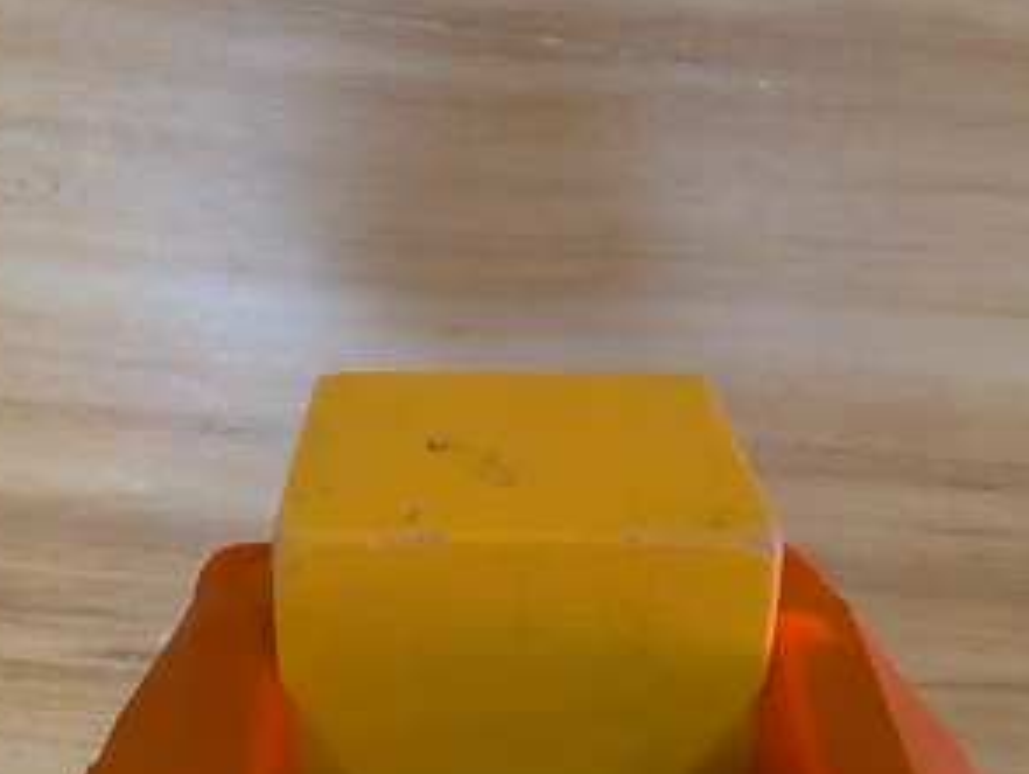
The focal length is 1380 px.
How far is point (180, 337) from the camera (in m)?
0.203
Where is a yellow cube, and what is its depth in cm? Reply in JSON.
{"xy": [526, 565], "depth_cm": 11.4}
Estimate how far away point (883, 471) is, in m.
0.213
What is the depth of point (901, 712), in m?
0.114
